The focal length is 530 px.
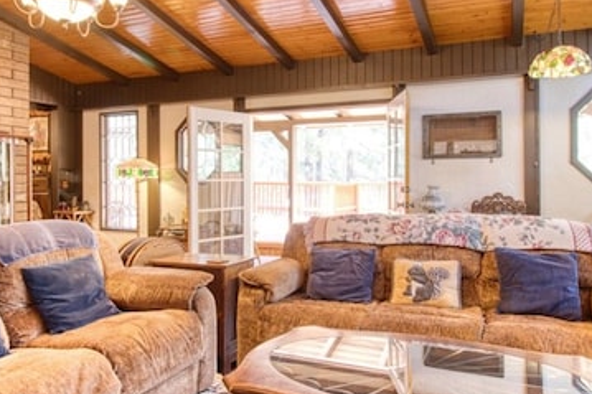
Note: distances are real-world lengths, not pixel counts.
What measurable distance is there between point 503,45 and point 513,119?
2.54ft

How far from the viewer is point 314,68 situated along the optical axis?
6337mm

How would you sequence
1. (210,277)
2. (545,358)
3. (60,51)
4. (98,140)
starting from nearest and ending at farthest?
(545,358)
(210,277)
(60,51)
(98,140)

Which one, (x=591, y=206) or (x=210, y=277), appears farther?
(x=591, y=206)

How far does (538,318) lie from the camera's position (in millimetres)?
2752

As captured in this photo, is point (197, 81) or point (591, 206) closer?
point (591, 206)

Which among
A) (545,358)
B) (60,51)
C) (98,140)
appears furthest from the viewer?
(98,140)

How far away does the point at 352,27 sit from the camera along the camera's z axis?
5517 millimetres

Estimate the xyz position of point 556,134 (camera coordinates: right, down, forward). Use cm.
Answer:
(268, -65, 544)

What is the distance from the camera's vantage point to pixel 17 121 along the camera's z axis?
19.5 ft

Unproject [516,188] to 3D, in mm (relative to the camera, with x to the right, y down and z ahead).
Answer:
(2329, -89, 5581)

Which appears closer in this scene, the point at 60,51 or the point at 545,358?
the point at 545,358

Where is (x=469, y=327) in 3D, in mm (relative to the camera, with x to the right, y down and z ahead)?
(867, 652, 2658)

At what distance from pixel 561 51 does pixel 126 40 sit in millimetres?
4715

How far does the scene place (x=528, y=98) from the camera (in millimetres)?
5494

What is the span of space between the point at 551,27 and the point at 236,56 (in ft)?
11.5

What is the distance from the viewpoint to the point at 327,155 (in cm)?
911

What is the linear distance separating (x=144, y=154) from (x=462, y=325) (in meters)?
5.76

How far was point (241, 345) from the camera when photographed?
3.08 metres

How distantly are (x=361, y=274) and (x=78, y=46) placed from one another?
5.11 m

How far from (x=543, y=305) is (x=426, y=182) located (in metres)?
3.17

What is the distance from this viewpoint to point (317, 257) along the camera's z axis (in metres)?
3.32

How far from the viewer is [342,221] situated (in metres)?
3.52
